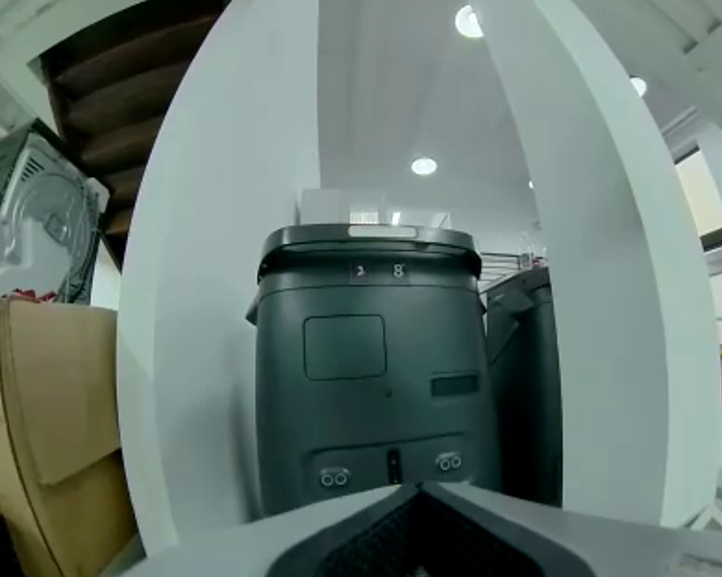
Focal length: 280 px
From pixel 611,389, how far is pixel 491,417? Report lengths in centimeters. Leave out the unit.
27.1
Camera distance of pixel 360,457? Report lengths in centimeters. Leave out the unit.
46.0
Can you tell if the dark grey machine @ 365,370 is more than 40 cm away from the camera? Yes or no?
Yes.
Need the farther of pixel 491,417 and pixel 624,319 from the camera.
pixel 491,417
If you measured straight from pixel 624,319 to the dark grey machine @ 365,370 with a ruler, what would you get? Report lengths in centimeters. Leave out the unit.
45.9
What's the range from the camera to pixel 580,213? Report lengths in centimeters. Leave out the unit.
43.0
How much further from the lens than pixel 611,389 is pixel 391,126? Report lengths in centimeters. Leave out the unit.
484.7
